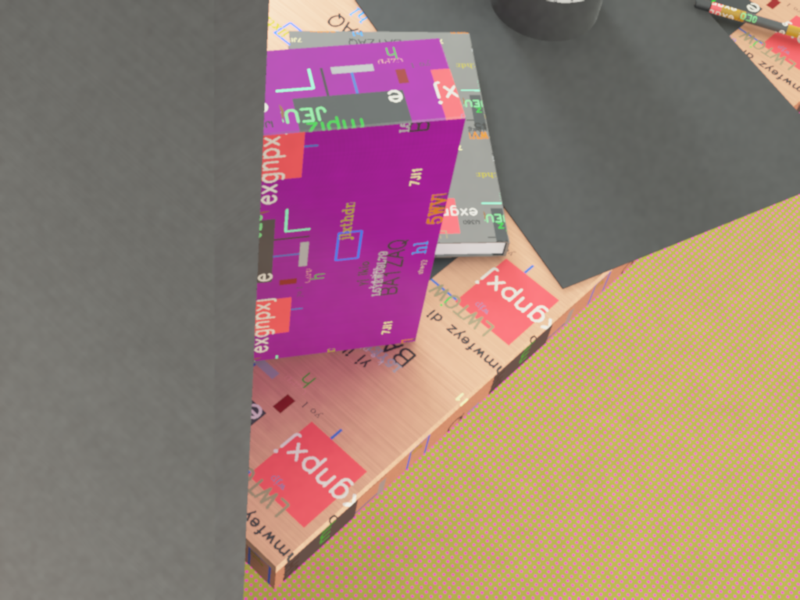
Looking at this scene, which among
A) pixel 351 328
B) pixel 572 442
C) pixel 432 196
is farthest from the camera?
pixel 572 442

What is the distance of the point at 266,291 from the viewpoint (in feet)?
2.487

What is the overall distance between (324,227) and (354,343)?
12.6 cm

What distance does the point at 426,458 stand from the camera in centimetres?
183.3

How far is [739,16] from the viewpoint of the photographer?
1.049 meters

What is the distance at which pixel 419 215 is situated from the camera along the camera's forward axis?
0.730 meters

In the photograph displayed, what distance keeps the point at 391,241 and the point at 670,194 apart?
0.922ft

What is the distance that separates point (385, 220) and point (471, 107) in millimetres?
243

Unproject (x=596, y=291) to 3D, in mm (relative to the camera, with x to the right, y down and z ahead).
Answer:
(136, -6, 902)

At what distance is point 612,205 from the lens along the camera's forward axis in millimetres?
925

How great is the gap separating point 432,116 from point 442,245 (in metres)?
0.215

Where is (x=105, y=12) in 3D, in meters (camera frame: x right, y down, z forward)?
(-0.085, -0.083, 0.376)

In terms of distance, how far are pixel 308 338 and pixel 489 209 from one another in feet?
0.545

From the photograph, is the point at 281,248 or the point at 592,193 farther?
the point at 592,193

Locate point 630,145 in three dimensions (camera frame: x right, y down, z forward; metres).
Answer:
(0.170, -0.114, 0.961)

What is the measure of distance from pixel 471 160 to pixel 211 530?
0.404 m

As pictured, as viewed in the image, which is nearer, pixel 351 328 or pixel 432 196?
pixel 432 196

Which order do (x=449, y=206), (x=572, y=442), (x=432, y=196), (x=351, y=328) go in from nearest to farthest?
(x=432, y=196) < (x=351, y=328) < (x=449, y=206) < (x=572, y=442)

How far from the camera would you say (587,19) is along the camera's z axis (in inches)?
39.83

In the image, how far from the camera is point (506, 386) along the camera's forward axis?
1918 millimetres

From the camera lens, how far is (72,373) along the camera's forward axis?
0.602 metres

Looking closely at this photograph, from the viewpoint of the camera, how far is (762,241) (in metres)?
2.139

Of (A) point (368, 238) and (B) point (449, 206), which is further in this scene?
(B) point (449, 206)
